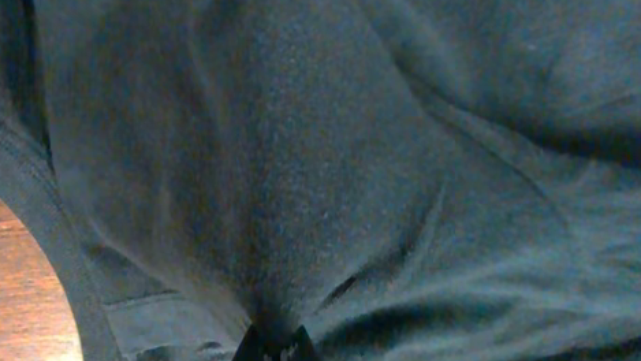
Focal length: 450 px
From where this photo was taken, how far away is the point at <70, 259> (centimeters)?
16.1 cm
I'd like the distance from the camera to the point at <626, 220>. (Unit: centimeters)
17.7 cm
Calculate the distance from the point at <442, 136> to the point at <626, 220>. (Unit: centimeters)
7.8 cm
